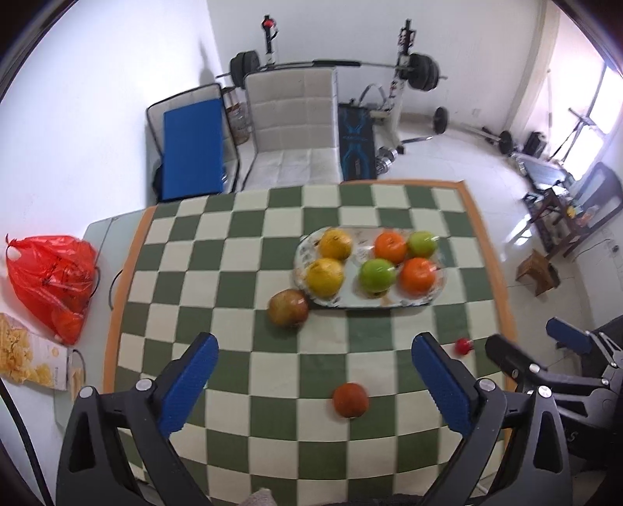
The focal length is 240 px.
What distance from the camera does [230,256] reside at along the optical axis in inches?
17.90

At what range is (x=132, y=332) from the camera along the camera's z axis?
38.1cm

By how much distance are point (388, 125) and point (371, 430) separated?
2193 millimetres

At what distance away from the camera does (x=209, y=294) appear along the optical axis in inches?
16.49

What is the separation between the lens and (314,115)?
0.915 metres

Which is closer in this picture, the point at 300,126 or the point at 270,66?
the point at 300,126

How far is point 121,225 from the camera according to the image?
1.703 feet

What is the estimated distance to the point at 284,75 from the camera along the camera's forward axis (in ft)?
2.499

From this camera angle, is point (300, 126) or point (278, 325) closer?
point (278, 325)

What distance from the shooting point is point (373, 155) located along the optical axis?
1.432m

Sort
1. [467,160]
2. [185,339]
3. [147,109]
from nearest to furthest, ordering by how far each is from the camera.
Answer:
[185,339], [147,109], [467,160]

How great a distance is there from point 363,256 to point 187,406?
397 mm

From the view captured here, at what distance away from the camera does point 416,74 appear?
119.2 cm

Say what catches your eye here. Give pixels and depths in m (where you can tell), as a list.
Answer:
- brownish-red apple (288, 308): 0.344 m
- oval patterned plate (343, 302): 0.384 m
- snack box (27, 358)
- white chair (291, 124): 0.955 m
- dark orange-red fruit (350, 399): 0.288 m
- red plastic bag (54, 280)

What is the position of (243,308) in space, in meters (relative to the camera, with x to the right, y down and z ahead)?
(-0.125, 0.077, 0.405)

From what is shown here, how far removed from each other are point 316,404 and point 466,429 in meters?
0.325

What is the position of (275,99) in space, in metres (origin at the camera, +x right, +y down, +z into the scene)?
(-0.165, -0.721, 0.848)

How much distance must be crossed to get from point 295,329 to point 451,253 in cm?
34.5
